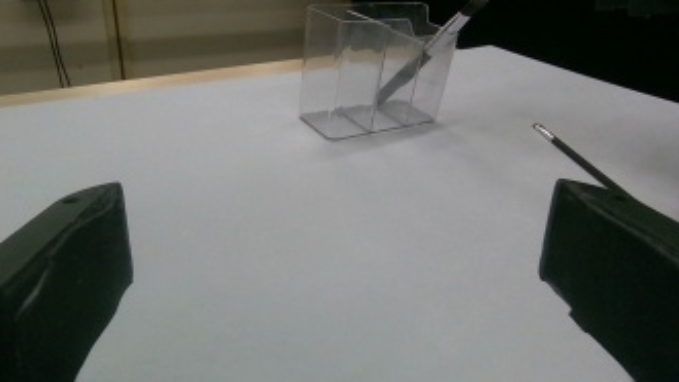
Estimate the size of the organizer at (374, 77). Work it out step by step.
True size ≈ 13.1 cm
Edge pixels: (304, 70), (448, 70)
Size in the image = 448 - 304 = 144 px
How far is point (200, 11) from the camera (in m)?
1.570
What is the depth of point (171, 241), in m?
0.257
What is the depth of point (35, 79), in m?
1.364
